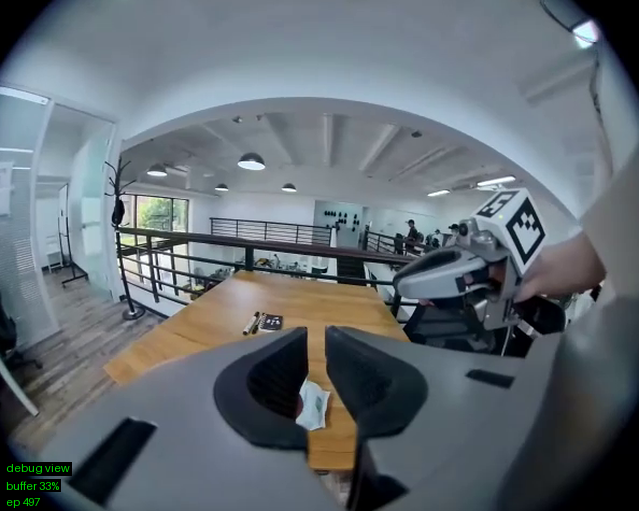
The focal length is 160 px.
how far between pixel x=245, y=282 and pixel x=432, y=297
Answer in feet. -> about 3.3 ft
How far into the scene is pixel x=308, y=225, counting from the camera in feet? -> about 22.3 ft
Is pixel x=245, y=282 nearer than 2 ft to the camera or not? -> no
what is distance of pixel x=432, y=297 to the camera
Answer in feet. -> about 0.5 ft
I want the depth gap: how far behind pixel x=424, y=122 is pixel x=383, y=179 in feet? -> about 16.7 ft
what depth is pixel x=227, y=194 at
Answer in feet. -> about 21.3 ft
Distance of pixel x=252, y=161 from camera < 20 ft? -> yes
